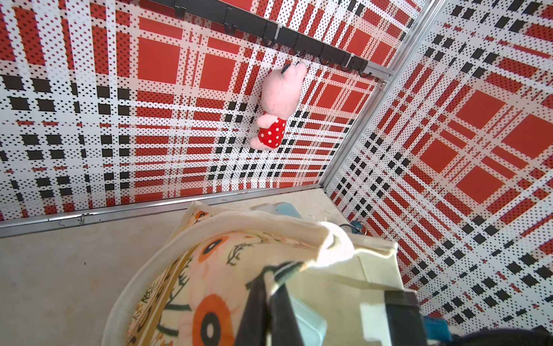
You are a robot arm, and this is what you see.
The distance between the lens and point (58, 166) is 42.2 centimeters.
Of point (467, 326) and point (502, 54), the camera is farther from point (467, 326).
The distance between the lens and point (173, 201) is 62.0 centimeters.
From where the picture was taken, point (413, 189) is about 72.6 centimeters away.
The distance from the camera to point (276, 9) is 43.3 centimeters.
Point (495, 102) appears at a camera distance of 57.0 centimeters.
